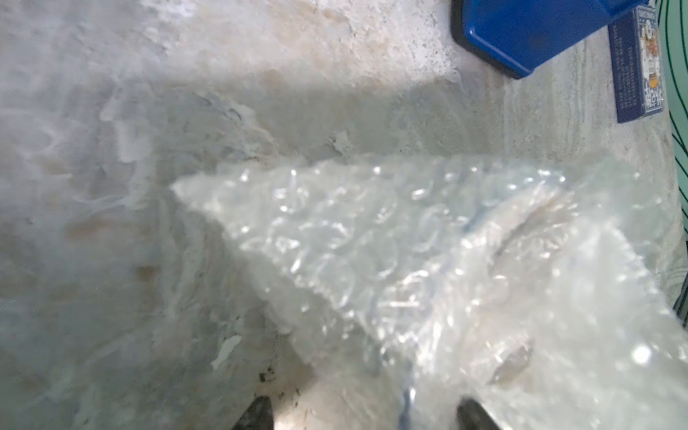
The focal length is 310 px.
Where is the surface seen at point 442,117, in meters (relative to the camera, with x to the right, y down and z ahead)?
(0.052, -0.047, 0.159)

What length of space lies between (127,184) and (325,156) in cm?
6.4

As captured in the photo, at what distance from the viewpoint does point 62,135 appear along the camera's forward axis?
0.283 feet

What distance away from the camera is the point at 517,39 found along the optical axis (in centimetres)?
15.7

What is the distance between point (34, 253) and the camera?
0.269 ft

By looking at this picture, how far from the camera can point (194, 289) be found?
0.323 feet

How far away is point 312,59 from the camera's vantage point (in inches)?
4.86

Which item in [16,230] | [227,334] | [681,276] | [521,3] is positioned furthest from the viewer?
[681,276]

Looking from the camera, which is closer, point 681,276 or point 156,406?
point 156,406

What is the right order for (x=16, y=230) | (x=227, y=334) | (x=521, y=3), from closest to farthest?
(x=16, y=230)
(x=227, y=334)
(x=521, y=3)

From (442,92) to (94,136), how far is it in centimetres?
14.4

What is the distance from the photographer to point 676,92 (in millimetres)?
419

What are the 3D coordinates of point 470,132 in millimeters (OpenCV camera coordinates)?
(71, -43, 169)

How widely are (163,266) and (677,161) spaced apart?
2.157 ft

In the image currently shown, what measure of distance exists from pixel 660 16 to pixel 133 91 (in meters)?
0.62

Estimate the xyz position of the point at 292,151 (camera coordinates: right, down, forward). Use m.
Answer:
(-0.019, -0.022, 0.117)

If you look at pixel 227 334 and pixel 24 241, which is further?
pixel 227 334

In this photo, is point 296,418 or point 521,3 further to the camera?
point 521,3

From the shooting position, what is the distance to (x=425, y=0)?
15.5 centimetres

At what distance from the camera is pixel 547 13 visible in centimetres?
14.2

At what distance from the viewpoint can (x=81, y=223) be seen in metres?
0.09

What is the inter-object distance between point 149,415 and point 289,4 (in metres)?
0.14

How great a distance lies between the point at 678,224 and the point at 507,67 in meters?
0.44
